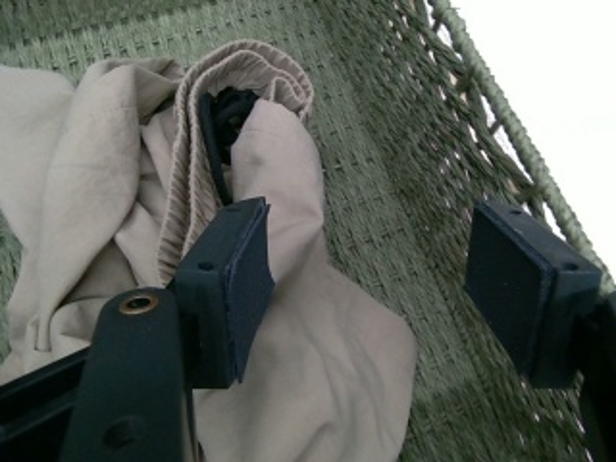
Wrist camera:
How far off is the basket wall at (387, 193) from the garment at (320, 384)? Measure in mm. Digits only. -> 134
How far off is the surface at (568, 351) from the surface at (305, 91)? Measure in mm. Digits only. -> 183
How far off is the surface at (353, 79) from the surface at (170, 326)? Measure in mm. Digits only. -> 241
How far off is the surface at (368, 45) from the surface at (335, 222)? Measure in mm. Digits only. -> 103
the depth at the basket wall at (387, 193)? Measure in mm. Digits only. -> 257
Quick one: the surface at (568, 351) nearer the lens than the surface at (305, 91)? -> yes
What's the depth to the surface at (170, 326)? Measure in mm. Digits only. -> 69
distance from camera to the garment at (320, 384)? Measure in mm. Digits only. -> 161
